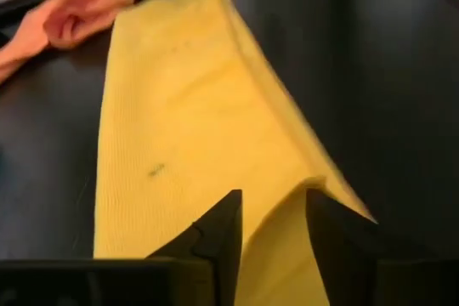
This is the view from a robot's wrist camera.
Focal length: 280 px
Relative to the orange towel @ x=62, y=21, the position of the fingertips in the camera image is lower.
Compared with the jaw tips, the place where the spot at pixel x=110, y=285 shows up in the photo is lower.
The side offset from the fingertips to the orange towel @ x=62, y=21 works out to 27 centimetres to the left.
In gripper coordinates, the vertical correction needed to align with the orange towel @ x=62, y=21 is 10 centimetres up.
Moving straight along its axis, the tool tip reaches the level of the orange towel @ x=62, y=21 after 31 centimetres.
